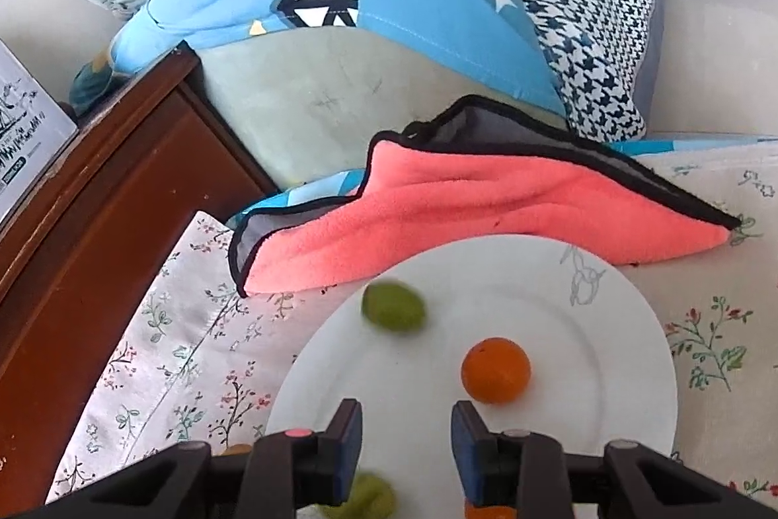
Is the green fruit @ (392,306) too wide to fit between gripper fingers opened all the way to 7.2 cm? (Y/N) N
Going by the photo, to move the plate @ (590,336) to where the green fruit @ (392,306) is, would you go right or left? left
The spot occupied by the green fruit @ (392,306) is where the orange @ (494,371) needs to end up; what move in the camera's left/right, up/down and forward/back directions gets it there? 4.3 cm to the left, then 2.6 cm up, then 5.3 cm forward
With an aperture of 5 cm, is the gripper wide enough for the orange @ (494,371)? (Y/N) Y
